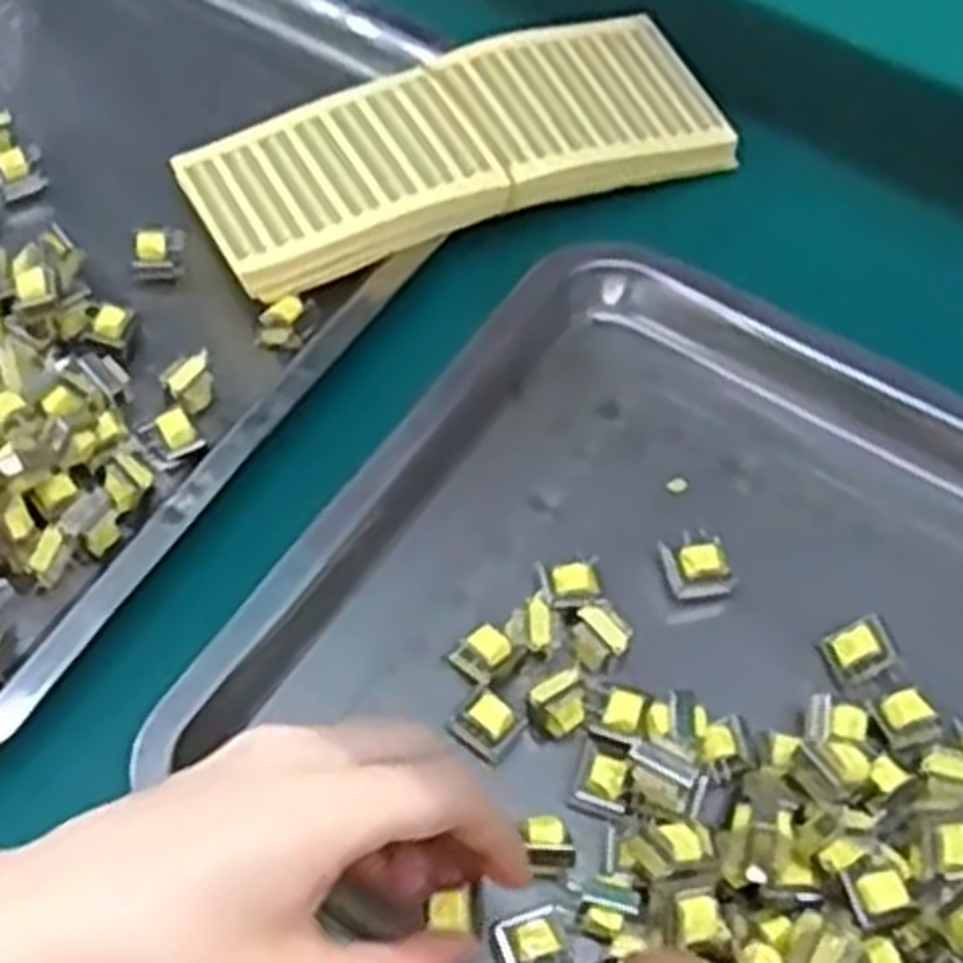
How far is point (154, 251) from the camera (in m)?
0.507
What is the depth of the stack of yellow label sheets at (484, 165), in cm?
51.5
